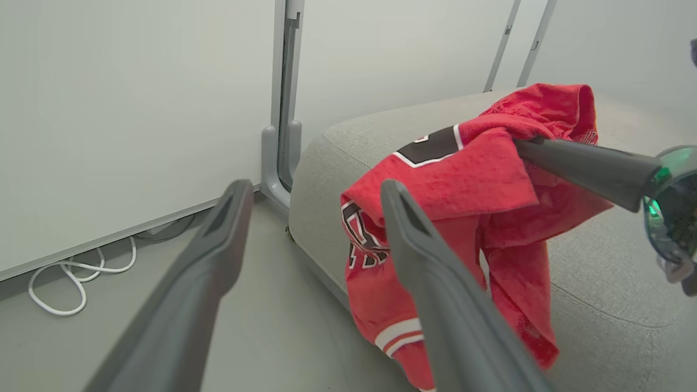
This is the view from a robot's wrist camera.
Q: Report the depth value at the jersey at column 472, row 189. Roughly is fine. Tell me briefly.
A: Depth: 19cm.
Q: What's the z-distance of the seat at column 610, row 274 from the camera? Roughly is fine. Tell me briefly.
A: Roughly 35cm.
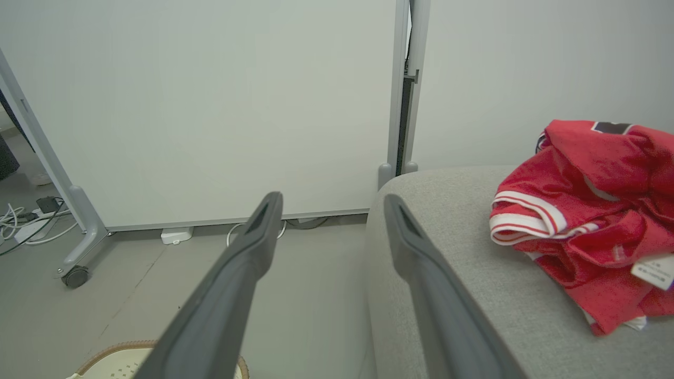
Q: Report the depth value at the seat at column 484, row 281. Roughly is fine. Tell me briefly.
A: Depth: 26cm.
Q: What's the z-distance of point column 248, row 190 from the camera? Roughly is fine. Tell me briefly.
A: Roughly 79cm.
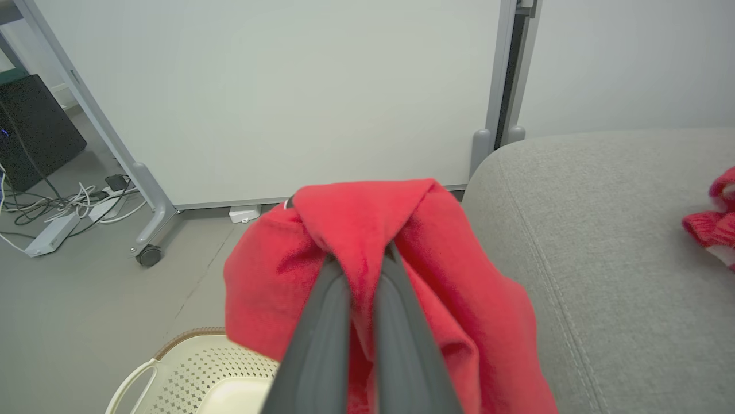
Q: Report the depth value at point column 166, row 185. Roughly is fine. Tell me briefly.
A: Depth: 84cm.
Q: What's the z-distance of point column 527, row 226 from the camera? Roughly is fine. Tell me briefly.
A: Roughly 29cm.
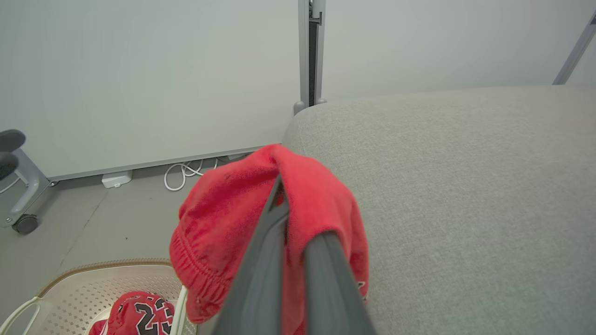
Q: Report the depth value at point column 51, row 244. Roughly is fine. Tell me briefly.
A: Depth: 64cm.
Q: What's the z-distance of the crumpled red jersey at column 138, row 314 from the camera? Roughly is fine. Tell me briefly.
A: Roughly 40cm.
